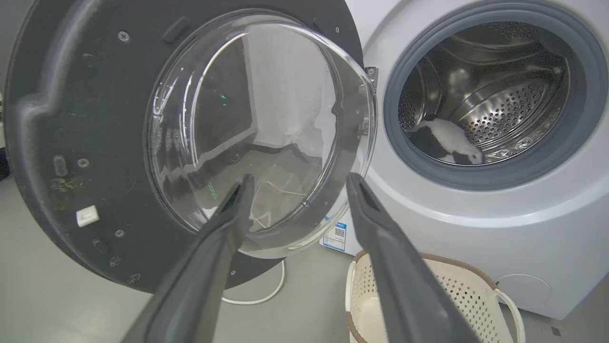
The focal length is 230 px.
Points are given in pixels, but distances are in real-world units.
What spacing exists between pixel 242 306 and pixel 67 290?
546 millimetres

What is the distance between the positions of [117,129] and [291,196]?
20.9cm

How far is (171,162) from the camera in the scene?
0.230 metres

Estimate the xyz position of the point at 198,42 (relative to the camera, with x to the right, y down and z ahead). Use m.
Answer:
(-0.100, -0.119, 0.219)

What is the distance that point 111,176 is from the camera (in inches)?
7.96

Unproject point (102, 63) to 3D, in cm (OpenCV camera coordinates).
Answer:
(-15.9, -8.2, 17.6)

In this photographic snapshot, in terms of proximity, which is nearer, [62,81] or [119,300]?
[62,81]

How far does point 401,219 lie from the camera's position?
0.561 m

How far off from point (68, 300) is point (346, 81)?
940 millimetres

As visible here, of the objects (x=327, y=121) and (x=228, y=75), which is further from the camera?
(x=327, y=121)

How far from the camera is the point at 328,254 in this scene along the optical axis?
2.446 feet

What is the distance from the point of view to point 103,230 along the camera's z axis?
21.0 centimetres

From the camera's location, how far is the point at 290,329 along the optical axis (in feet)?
1.817

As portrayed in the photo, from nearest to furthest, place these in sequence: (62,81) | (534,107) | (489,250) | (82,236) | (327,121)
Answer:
(62,81) → (82,236) → (327,121) → (489,250) → (534,107)

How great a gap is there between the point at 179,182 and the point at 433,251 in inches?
23.10

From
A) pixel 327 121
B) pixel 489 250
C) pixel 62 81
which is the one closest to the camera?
pixel 62 81

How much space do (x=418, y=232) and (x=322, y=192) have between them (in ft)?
1.132

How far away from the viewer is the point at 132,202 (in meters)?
0.220

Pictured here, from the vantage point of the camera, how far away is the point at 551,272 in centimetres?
45.8

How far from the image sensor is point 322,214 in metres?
0.340

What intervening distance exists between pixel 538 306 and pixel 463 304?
7.05 inches

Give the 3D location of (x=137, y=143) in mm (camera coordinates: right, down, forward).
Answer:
(-152, -21, 209)

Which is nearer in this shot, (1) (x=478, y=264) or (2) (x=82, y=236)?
(2) (x=82, y=236)
